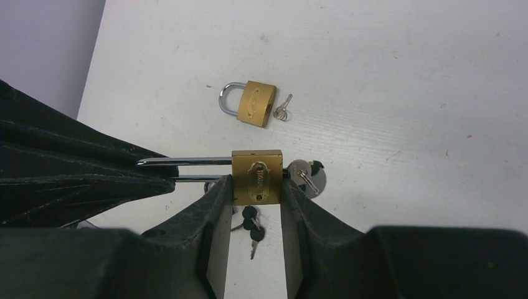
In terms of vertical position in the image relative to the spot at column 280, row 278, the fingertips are further up.
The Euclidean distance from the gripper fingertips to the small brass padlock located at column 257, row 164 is 1.8 cm.
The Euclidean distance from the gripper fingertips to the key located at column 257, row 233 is 28.5 cm.
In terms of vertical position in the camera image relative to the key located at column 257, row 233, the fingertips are further up.
